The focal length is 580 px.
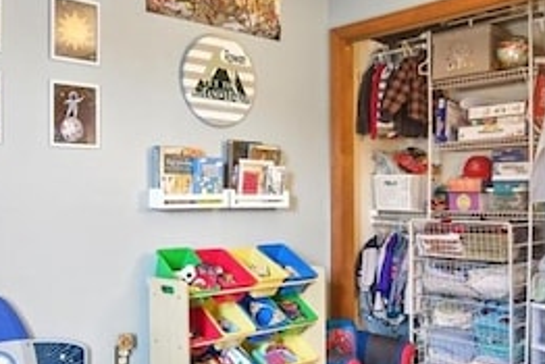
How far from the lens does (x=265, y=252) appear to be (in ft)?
11.1

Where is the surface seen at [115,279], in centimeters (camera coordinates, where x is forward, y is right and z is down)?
(274, -77, 48)

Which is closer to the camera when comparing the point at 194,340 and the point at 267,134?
the point at 194,340

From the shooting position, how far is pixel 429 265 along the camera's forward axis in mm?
3833

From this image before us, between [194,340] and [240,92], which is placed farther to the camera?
[240,92]

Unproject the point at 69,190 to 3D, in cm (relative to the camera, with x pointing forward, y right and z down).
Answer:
(260, -94, 4)

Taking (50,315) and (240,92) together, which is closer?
(50,315)

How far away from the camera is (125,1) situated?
2834 mm

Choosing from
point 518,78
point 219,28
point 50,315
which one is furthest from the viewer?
point 518,78

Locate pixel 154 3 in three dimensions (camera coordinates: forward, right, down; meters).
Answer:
(2.95, -0.61, -0.90)

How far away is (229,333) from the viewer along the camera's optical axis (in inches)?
112

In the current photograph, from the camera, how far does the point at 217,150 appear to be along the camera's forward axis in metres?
3.25

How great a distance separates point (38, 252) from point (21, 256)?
3.0 inches

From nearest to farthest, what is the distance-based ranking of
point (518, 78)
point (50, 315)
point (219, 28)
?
point (50, 315)
point (219, 28)
point (518, 78)

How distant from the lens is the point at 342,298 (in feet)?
12.6

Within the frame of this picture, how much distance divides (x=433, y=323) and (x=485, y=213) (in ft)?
2.53

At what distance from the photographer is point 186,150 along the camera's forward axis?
302 cm

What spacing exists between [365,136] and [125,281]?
2052mm

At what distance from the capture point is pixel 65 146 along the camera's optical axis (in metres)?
2.58

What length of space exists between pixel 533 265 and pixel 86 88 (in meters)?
2.81

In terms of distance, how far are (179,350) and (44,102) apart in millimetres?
1277

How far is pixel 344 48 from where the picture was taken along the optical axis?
12.7 feet

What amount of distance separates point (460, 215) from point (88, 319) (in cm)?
243
